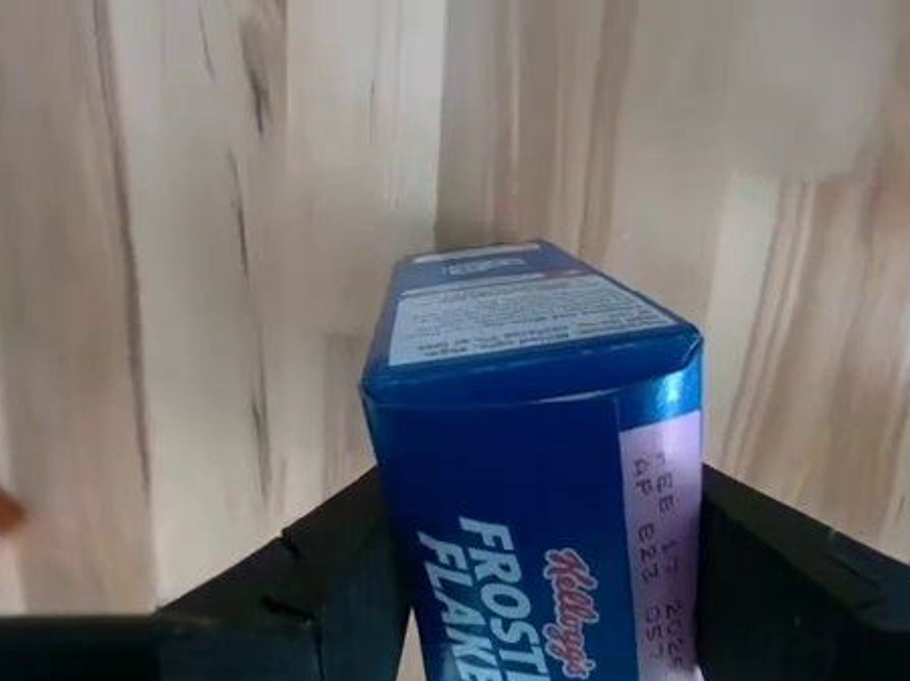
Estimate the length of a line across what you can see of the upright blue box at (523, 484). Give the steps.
Real size ~ 4.0 cm
Opposite edges: (382, 486), (701, 483)
Apparent size = sqrt((701 - 382)**2 + (486 - 483)**2) = 319 px
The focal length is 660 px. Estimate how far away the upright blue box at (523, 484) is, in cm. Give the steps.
Distance = focal length * real size / apparent size = 660 * 4.0 / 319 = 8.3 cm
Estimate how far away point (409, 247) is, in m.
0.200
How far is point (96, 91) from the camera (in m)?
0.184
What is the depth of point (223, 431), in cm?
21.0
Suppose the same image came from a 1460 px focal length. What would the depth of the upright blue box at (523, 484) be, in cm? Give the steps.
Distance = focal length * real size / apparent size = 1460 * 4.0 / 319 = 18.3 cm
